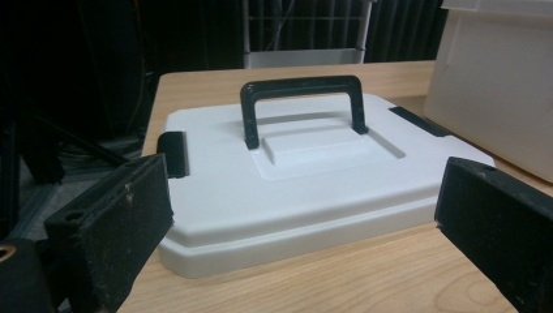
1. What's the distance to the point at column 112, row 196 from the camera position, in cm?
I'd say 6.6 cm.
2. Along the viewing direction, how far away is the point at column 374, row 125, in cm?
The depth is 25.7 cm.
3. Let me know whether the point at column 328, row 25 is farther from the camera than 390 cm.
No
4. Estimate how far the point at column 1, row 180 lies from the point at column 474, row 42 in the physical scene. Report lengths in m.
I'd say 1.512 m.
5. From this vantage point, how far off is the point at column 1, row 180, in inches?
Estimated at 42.9 in.
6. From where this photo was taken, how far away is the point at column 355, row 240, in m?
Depth: 0.174 m.
